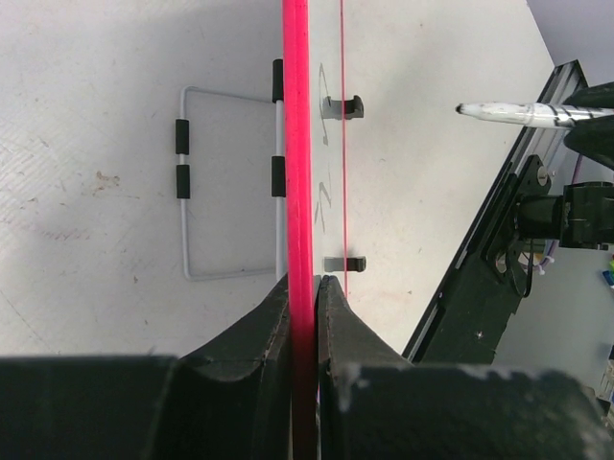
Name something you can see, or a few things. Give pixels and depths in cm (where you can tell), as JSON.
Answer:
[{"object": "marker", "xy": [516, 113], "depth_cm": 16.7}, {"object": "wire stand", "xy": [184, 193]}]

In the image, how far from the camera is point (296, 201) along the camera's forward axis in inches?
3.87

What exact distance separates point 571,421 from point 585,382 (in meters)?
0.93

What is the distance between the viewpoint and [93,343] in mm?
298

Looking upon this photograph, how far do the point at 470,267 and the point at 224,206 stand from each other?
34.2 cm

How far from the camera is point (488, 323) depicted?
56.1 cm

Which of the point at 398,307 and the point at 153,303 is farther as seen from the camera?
the point at 398,307

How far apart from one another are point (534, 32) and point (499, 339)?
460mm

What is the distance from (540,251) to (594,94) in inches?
20.84

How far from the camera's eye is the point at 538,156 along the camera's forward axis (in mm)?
610

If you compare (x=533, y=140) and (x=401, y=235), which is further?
(x=533, y=140)

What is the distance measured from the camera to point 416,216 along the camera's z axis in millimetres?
479

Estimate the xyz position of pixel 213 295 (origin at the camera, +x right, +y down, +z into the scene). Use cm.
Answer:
(-7.7, 5.4, 34.6)

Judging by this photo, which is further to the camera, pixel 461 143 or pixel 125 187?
pixel 461 143

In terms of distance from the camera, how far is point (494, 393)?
31mm

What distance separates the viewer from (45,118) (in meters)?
0.28

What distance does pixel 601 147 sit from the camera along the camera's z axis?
0.17 metres

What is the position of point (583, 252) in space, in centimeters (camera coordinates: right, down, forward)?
(50.2, 4.1, 72.5)
